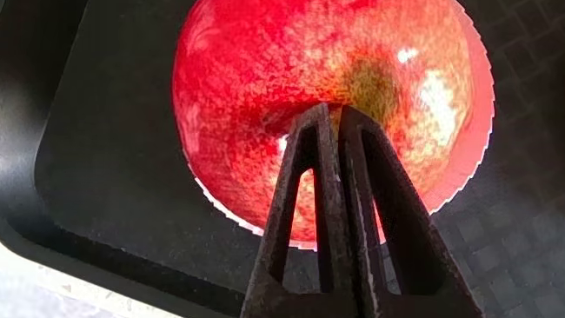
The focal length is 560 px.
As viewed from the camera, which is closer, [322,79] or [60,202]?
[322,79]

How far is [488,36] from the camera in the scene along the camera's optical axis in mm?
212

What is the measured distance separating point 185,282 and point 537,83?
5.98 inches

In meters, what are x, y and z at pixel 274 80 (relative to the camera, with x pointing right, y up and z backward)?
(-0.002, 0.019, -0.137)

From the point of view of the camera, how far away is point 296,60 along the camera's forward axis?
0.136 m

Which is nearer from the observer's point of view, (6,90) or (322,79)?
(322,79)

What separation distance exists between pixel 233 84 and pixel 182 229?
0.096 m

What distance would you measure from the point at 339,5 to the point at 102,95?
12.7 cm

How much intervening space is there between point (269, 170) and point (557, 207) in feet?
0.401

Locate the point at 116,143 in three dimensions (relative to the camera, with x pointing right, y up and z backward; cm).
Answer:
(-6.6, 0.6, -22.6)

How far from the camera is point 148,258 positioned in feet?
0.725

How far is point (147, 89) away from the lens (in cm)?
22.6

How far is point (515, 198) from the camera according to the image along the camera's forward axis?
20.7 centimetres

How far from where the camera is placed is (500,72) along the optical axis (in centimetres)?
21.0

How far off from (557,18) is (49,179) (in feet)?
0.684

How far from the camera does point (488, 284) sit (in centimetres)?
20.6

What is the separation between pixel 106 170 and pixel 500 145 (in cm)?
15.3

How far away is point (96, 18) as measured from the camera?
0.757 ft

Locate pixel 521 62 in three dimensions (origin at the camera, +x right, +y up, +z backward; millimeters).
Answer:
(91, 36, -210)

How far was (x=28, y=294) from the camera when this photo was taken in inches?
45.09
